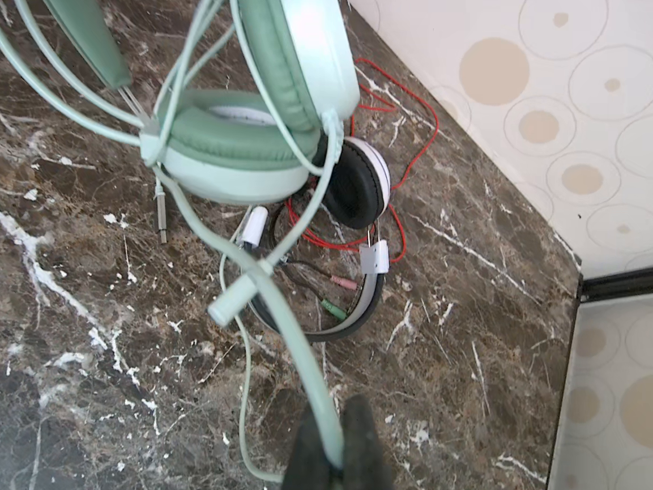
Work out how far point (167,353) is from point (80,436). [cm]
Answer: 7.9
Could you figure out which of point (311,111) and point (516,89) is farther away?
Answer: point (516,89)
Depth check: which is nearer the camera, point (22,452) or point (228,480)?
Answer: point (22,452)
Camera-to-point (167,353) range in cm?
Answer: 35.9
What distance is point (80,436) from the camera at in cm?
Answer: 31.9
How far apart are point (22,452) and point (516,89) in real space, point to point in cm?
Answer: 68.7
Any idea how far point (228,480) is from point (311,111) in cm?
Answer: 32.0
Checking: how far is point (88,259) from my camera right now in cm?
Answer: 34.7
